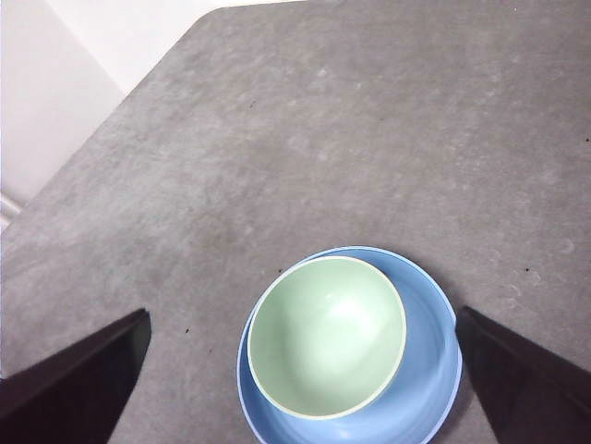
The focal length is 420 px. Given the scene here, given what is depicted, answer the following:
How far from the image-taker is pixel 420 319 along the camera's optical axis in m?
0.372

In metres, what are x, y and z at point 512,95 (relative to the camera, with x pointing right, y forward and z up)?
(0.244, 0.486, 0.145)

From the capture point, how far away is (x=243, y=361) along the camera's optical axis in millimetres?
388

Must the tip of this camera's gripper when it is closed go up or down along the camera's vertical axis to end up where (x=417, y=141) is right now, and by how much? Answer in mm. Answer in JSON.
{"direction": "up", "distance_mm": 125}

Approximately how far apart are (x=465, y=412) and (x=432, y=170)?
24.9 centimetres

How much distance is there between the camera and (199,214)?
0.569 m

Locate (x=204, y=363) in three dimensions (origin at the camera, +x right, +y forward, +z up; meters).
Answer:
(-0.102, 0.432, -0.147)

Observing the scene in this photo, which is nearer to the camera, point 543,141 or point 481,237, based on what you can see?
point 481,237

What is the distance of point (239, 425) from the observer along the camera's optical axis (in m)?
0.383

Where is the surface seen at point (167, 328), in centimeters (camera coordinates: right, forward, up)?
(-15.4, 47.4, -12.3)

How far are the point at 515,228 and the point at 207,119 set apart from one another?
50.3 cm

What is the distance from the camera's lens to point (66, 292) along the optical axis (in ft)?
1.877

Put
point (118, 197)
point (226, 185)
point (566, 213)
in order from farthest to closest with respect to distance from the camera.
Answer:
point (118, 197) → point (226, 185) → point (566, 213)

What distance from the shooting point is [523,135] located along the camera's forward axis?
0.449 meters

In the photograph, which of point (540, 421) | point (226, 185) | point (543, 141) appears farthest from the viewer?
point (226, 185)

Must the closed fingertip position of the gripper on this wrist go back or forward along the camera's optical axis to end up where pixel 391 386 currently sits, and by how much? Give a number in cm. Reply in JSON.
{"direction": "forward", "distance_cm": 22.8}

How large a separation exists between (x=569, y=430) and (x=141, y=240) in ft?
1.883

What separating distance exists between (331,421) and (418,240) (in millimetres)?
190

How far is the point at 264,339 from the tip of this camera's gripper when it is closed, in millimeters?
262

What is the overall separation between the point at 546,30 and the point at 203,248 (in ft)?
1.685

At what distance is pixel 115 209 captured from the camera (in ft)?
2.112

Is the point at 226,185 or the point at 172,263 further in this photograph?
the point at 226,185

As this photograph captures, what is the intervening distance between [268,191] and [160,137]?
0.945ft

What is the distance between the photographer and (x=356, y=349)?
37.8cm

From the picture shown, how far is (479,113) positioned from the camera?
1.604 feet

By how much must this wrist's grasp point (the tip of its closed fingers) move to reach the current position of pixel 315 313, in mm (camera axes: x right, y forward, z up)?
(11, 281, -60)
